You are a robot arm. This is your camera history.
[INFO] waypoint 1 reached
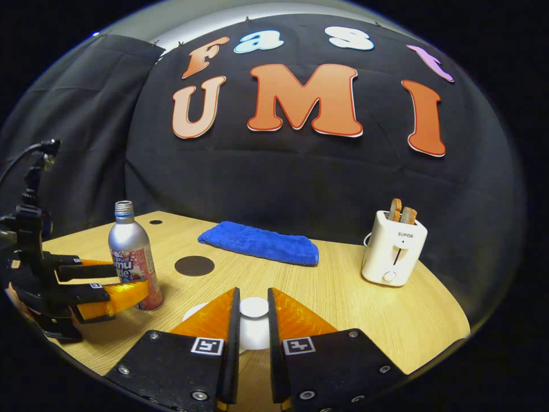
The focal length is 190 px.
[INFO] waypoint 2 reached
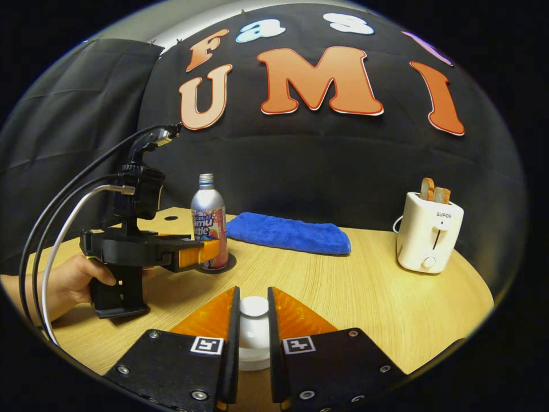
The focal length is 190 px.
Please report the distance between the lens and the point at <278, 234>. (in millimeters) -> 448 millimeters
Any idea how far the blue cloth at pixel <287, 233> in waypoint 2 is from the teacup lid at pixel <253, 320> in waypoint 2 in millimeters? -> 351 millimeters
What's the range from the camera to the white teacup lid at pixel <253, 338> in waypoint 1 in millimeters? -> 85 millimeters
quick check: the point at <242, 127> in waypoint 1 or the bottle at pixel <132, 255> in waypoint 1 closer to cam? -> the bottle at pixel <132, 255> in waypoint 1
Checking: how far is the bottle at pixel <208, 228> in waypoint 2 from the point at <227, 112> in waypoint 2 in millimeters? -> 487 millimeters
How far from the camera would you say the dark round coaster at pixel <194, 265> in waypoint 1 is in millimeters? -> 367 millimeters
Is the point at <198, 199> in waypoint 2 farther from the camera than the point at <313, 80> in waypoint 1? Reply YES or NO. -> NO
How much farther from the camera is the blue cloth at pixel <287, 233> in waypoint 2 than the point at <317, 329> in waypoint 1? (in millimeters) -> 367 millimeters
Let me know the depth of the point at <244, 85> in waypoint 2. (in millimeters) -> 485 millimeters
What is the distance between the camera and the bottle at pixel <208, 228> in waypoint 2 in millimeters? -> 279 millimeters
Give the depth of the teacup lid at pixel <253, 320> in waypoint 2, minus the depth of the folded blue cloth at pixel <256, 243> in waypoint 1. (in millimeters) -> -392 millimeters
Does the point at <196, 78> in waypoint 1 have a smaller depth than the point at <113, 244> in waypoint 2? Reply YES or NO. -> NO
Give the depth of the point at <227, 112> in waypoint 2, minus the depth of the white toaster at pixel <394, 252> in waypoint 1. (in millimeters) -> 243 millimeters
